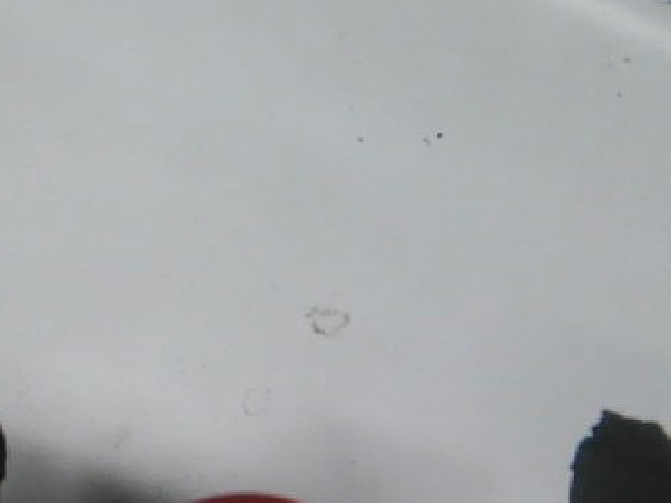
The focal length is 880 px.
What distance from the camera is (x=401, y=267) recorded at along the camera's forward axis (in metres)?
0.199

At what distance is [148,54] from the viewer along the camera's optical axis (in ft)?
0.639

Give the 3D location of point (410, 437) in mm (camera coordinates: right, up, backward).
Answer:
(16, -40, -189)

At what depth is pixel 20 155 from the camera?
17.9 cm

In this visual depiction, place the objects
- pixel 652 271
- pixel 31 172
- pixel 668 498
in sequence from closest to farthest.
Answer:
1. pixel 668 498
2. pixel 31 172
3. pixel 652 271

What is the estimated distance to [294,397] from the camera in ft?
0.599

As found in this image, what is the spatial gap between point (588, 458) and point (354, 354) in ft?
0.273

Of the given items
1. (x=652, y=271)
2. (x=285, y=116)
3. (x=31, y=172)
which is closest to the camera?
(x=31, y=172)

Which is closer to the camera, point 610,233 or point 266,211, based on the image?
point 266,211

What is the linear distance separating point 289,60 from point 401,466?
9.5cm

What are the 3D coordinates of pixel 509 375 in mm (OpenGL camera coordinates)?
(39, -28, -201)

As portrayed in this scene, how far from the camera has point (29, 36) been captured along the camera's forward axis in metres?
0.187

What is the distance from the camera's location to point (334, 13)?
21.4 cm

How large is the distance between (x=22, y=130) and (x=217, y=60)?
0.046m

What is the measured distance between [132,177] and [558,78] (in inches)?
4.42

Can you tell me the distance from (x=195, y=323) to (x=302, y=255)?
2.8 cm

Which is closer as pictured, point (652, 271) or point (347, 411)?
point (347, 411)

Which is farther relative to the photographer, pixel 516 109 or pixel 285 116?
pixel 516 109

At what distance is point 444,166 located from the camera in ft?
0.692

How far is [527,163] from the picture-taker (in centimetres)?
21.9

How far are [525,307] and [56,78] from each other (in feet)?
0.381

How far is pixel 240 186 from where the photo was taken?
193 millimetres

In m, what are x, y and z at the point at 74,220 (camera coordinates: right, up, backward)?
(-0.053, 0.006, -0.179)
